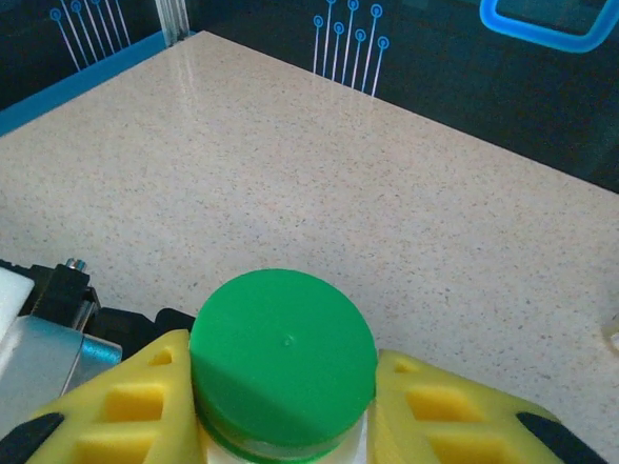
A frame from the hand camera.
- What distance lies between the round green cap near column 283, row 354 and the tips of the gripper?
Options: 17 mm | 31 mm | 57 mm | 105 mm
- 17 mm
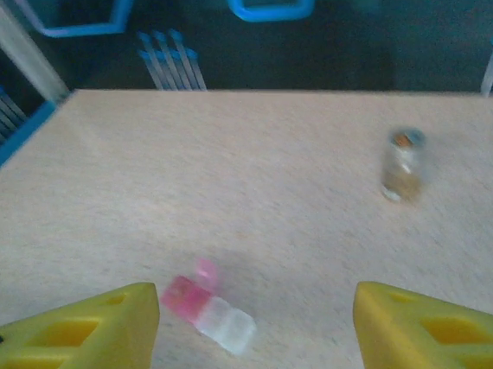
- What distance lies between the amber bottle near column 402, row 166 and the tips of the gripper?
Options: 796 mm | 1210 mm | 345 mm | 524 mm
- 345 mm
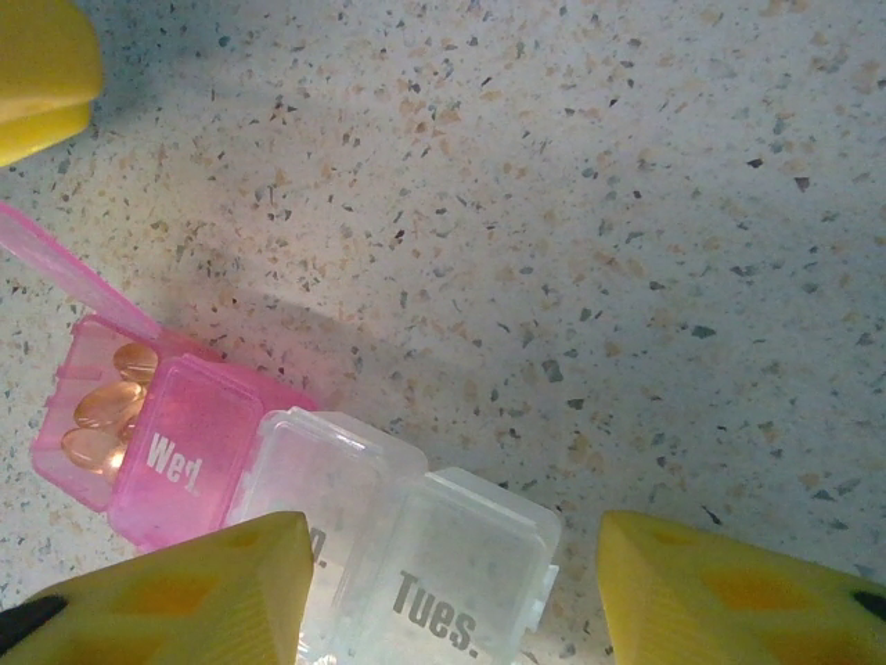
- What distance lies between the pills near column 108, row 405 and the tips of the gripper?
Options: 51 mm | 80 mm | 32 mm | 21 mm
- 80 mm
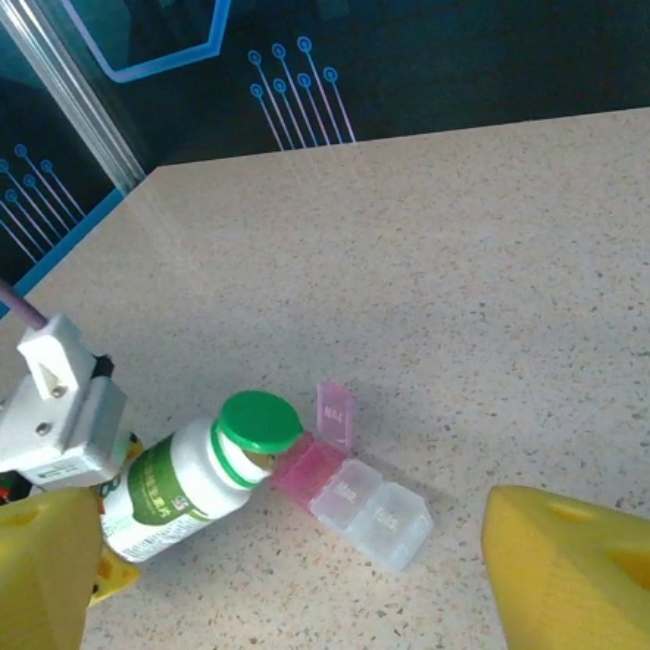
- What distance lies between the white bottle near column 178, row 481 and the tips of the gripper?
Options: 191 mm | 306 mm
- 191 mm
